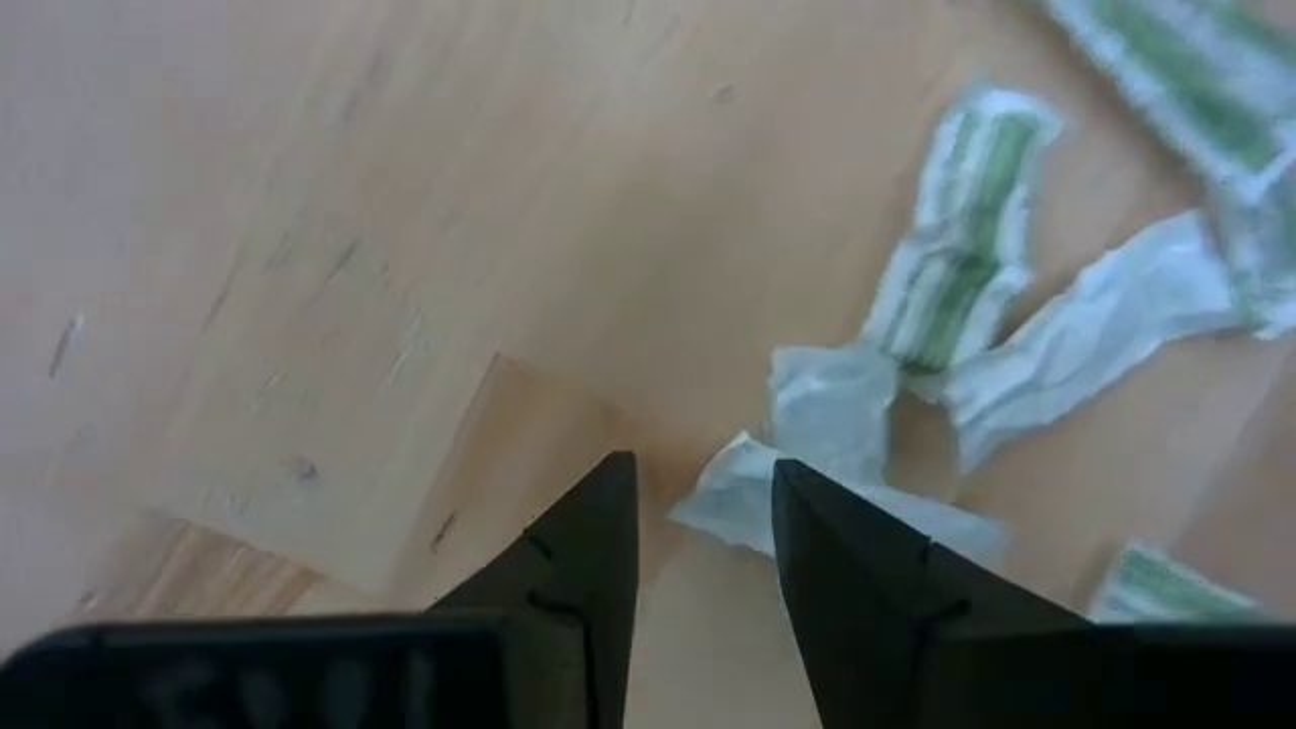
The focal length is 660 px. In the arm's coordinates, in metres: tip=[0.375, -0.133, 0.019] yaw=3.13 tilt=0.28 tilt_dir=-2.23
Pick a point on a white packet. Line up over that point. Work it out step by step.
White packet: at (760, 497)
Going straight down, the gripper lands at: (707, 476)
Gap right in the picture ~ 0.009 m
Gap up in the picture ~ -0.004 m
Picture right, in the arm's axes = (cos(yaw), sin(yaw)) = (cos(3.13), sin(3.13)) = (-1.000, 0.012)
Picture up, in the arm's axes = (-sin(yaw), cos(yaw)) = (-0.012, -1.000)
Move = gap right * picture right + gap up * picture up = 0.009 * (-1.000, 0.012) + (-0.004) * (-0.012, -1.000) = (-0.009, 0.004) m
Goal = tip + move = (0.375, -0.133) + (-0.009, 0.004) = (0.366, -0.129) m
Length of the move = sqrt((-0.009)**2 + 0.004**2) = 0.010 m
Lined up before moving (within 0.02 m)? 0.010 < 0.02, so yes
